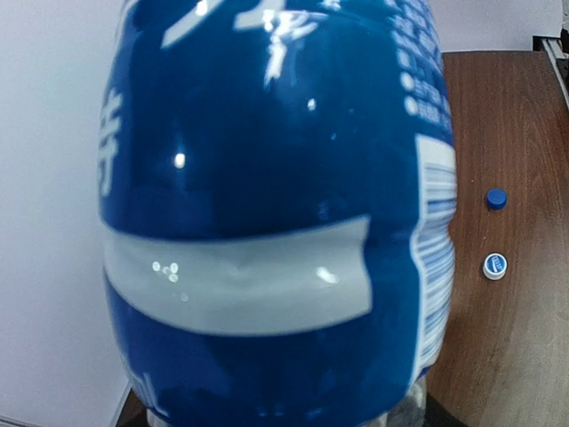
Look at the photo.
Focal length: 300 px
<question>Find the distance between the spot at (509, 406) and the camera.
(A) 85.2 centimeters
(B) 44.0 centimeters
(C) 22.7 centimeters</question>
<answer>C</answer>
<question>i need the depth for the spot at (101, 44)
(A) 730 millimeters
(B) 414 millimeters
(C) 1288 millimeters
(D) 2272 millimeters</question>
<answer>B</answer>
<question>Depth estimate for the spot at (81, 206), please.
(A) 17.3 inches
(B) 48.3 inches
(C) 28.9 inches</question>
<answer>A</answer>
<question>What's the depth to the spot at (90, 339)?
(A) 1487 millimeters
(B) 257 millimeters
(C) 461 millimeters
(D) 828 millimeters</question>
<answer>C</answer>
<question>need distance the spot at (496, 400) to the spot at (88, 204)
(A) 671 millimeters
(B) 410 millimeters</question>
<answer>A</answer>
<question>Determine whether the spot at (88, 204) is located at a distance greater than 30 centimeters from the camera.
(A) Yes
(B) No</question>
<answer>A</answer>
